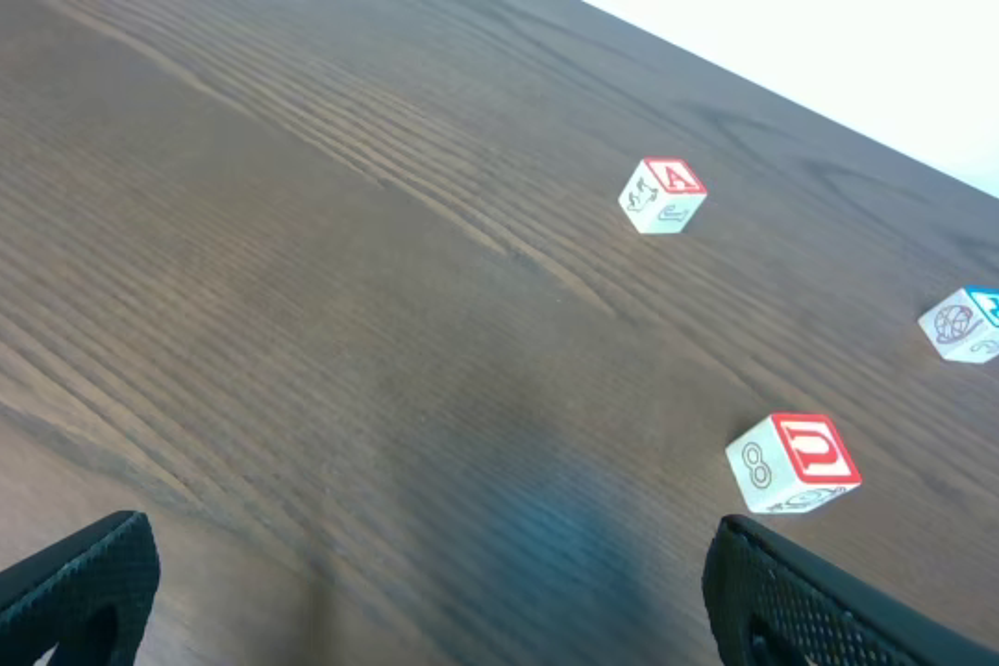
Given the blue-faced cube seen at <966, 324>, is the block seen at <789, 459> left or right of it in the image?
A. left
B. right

A

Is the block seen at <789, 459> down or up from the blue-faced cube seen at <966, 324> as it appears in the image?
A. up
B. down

B

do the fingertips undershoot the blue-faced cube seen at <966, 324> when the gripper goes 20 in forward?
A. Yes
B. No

B

